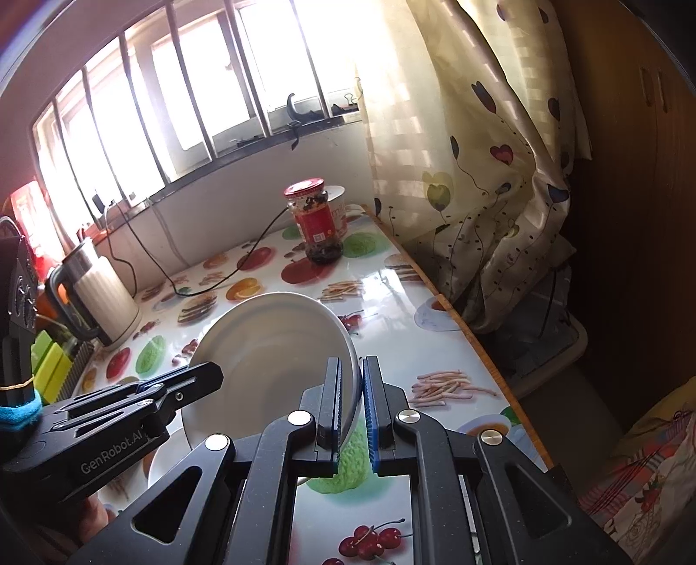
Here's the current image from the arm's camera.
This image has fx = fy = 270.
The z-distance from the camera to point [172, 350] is 14.8 in.
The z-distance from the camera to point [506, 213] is 17.3 in.
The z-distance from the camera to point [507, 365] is 21.1 in.
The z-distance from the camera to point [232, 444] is 2.5 in.
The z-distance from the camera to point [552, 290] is 19.4 in.
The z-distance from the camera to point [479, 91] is 12.4 in.
